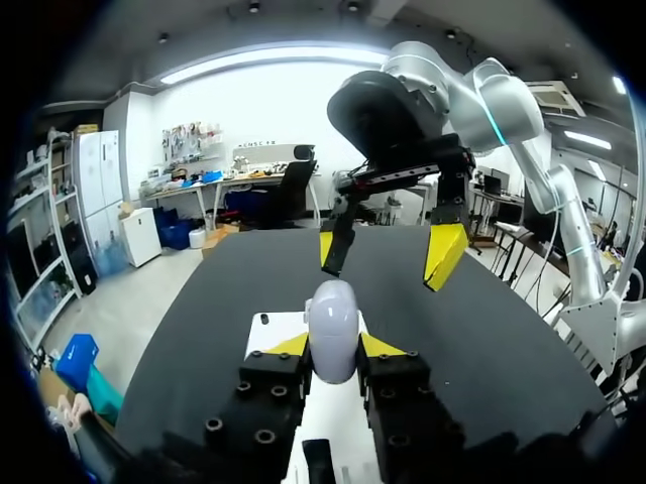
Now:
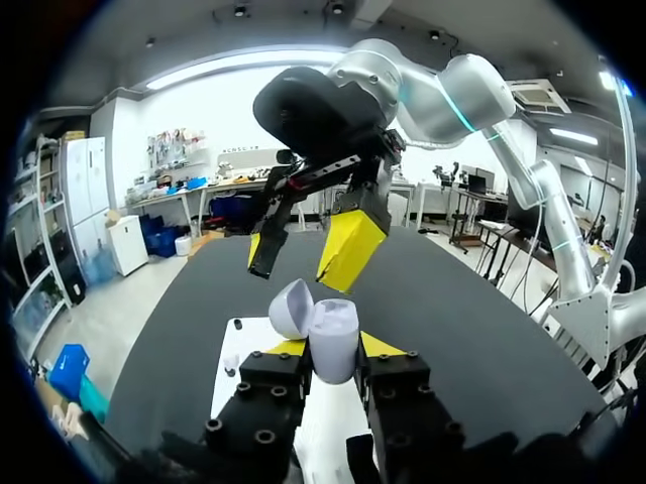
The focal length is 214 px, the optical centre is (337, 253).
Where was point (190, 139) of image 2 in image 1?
[205, 133]
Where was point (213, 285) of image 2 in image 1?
[236, 279]
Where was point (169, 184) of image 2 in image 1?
[183, 177]
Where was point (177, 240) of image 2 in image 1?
[191, 233]
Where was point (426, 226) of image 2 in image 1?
hidden
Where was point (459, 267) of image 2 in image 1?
[477, 268]
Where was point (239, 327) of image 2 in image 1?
[266, 321]
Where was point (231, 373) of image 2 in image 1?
hidden
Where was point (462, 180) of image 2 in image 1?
[478, 181]
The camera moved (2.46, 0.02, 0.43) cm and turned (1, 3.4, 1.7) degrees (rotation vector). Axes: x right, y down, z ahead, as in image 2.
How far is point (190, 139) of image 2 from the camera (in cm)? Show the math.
Same point in image 1: (205, 133)
Lens distortion: too large to triangulate
Depth by eye: about 216.9 cm
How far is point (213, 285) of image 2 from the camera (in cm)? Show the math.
Same point in image 1: (236, 279)
Lens distortion: too large to triangulate
Depth by eye: about 36.6 cm
